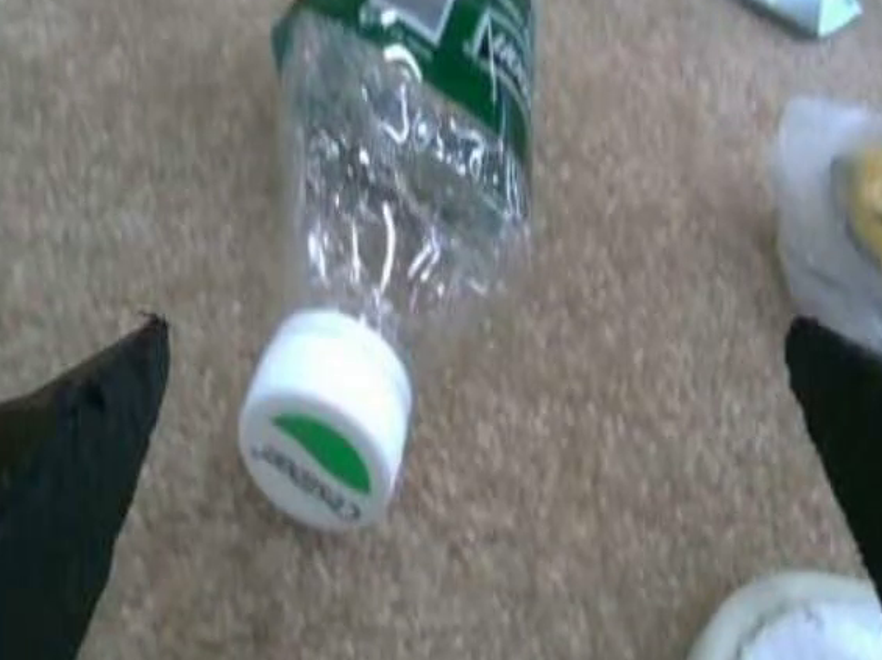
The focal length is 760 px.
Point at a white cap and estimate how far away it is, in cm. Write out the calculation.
Position in the image: (327, 408)
Edge pixels: (246, 399), (405, 439)
Size in pixels = √((405 − 246)² + (439 − 399)²) = 164 px
Physical size ≈ 3.1 cm
Depth = focal length × physical size / size in pixels = 760 × 3.1 / 164 = 14.4 cm
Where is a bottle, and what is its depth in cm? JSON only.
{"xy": [405, 49], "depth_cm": 20.5}
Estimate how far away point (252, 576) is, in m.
0.16
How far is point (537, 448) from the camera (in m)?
0.20
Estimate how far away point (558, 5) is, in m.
0.35
